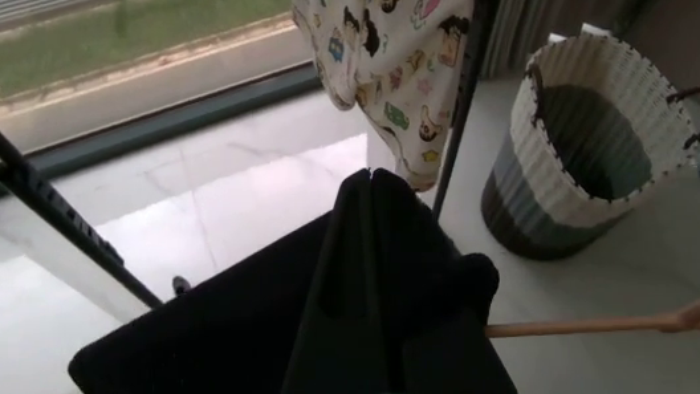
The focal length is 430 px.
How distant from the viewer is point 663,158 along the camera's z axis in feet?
3.159

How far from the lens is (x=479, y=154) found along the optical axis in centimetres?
143.9

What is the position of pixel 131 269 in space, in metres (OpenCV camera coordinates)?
(-0.625, 0.209, 1.199)

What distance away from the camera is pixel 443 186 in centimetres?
108.4

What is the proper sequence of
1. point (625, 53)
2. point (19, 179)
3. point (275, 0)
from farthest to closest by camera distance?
1. point (275, 0)
2. point (625, 53)
3. point (19, 179)

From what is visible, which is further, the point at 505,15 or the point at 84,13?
the point at 505,15

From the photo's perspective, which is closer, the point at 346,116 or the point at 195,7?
the point at 195,7

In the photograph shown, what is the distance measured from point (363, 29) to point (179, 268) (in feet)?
3.023

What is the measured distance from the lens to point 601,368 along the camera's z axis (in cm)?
107.1

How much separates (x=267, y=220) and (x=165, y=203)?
1.094 ft

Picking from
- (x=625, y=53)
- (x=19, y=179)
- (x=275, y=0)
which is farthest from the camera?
(x=275, y=0)

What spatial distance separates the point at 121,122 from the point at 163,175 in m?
0.261

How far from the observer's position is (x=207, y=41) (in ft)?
4.483

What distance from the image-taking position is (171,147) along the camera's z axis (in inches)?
57.05

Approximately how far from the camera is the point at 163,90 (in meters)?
1.426

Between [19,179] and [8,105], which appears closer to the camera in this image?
[19,179]

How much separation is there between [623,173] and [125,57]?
1.436 metres

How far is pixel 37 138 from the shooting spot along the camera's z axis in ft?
4.423

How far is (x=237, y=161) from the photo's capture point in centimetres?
142.2

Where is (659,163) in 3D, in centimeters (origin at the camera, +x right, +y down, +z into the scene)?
(67.1, -7.2, 96.5)

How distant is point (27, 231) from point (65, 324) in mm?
360

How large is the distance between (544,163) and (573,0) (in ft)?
3.289

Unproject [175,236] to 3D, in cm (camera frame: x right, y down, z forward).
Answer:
(-52.3, 12.0, 126.1)
